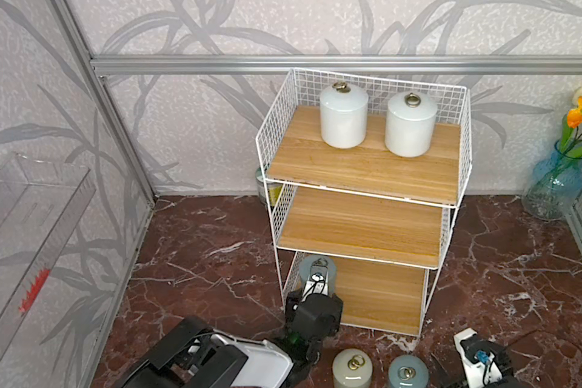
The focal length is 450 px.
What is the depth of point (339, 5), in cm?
89.1
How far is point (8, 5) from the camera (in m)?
0.76
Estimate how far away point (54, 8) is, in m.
0.85
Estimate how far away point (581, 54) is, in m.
0.97
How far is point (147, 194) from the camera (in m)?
1.23
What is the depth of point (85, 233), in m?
0.98
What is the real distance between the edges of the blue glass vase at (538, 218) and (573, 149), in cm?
19.9
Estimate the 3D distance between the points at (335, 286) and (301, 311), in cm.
30.9
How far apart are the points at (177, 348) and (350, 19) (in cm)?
72.6
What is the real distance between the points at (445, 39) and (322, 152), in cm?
44.1
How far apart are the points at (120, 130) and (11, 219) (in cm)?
38.7
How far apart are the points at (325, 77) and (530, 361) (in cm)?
69.9
